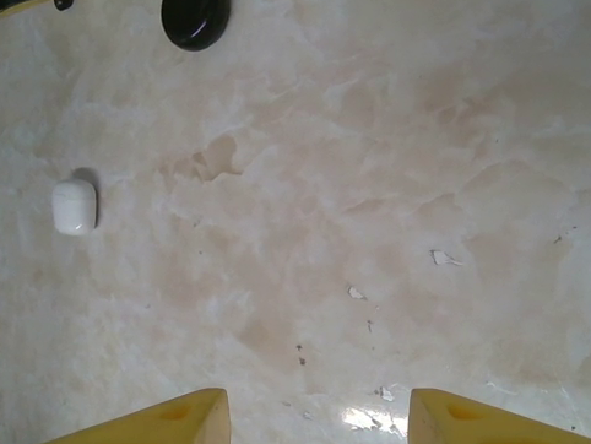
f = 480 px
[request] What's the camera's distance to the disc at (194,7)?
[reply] Approximately 0.297 metres.
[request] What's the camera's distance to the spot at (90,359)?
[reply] Approximately 0.414 metres.
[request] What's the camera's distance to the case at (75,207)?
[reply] Approximately 0.386 metres.
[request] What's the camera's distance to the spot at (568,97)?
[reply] Approximately 0.194 metres.
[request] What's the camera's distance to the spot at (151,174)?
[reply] Approximately 0.356 metres.
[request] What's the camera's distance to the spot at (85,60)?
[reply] Approximately 0.403 metres.
